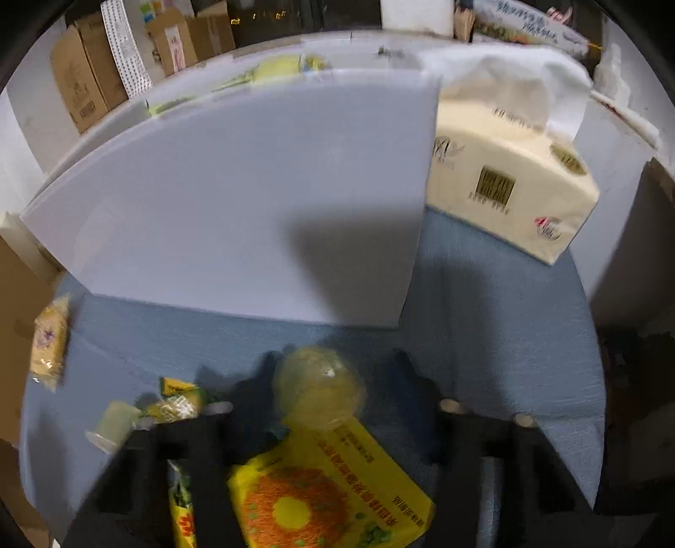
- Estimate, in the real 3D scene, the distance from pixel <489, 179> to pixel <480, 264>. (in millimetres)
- approximately 57 millimetres
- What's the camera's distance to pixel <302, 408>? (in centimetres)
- approximately 9.9 centimetres
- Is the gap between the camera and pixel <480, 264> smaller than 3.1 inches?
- no
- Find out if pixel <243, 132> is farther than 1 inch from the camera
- yes
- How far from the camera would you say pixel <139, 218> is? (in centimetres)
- approximately 7.9 centimetres
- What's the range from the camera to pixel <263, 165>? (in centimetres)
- approximately 5.9 centimetres
